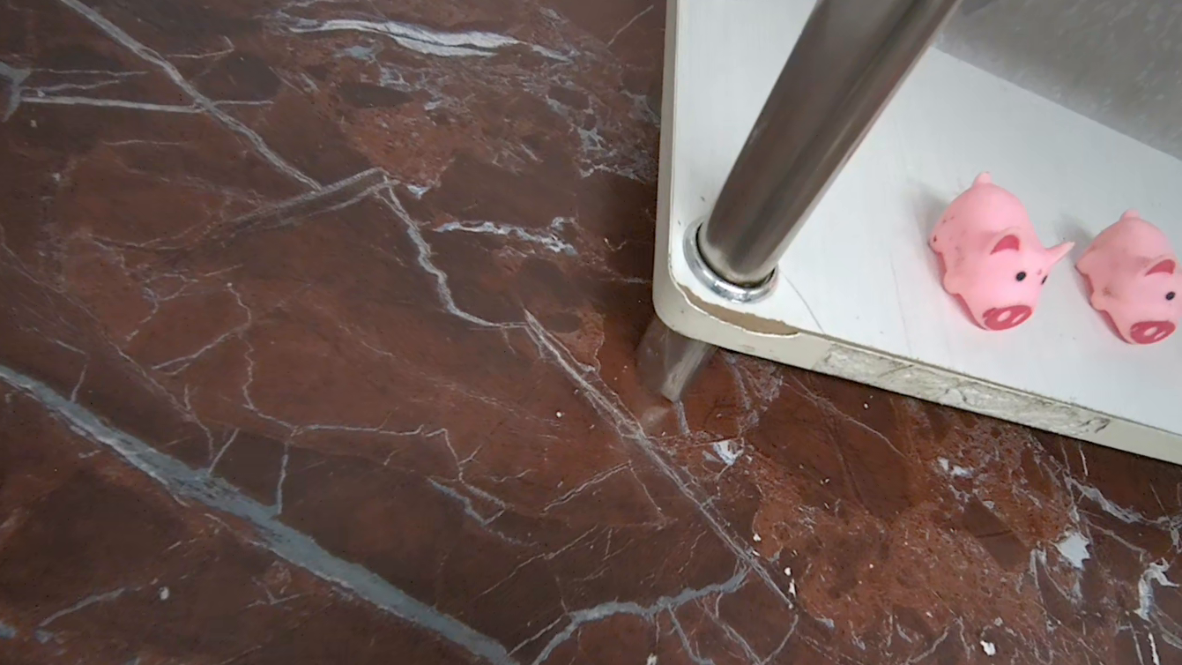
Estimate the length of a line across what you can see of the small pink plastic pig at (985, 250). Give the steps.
Physical span: about 4.1 cm
Opposite edges: (942, 215), (1039, 295)
Apparent span = sqrt((1039 - 942)^2 + (295 - 215)^2) = 126 px
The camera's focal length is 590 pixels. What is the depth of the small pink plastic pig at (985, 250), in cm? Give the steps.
Depth = focal length * physical span / apparent span = 590 * 4.1 / 126 = 19.2 cm
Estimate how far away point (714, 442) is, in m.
0.23
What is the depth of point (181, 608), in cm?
15.3
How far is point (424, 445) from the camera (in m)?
0.19
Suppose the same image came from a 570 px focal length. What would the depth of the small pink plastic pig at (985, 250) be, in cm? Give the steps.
Depth = focal length * physical span / apparent span = 570 * 4.1 / 126 = 18.5 cm
